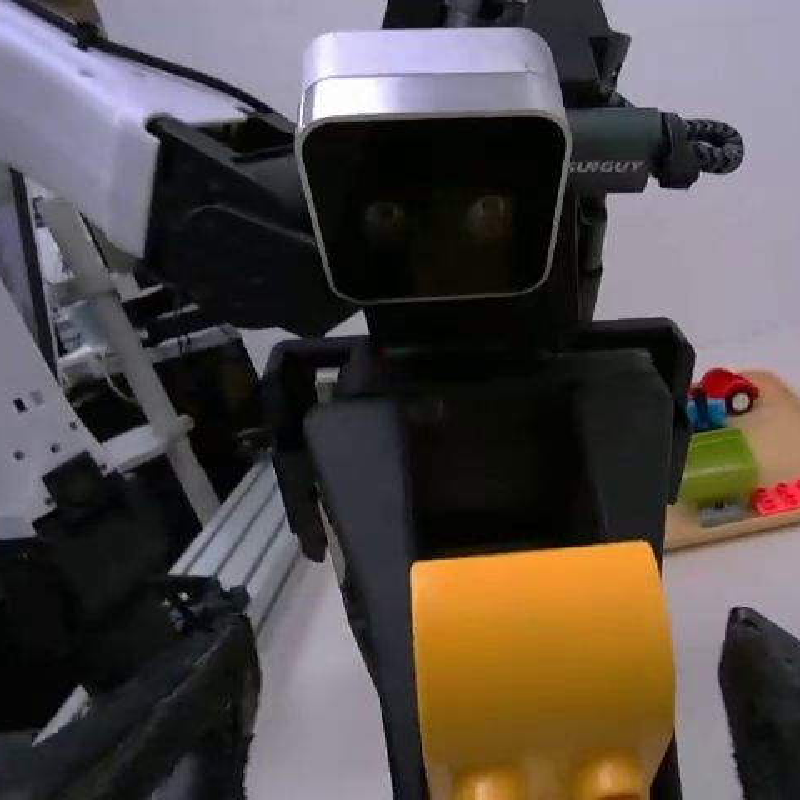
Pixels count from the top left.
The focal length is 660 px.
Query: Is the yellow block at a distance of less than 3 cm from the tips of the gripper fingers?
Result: Yes.
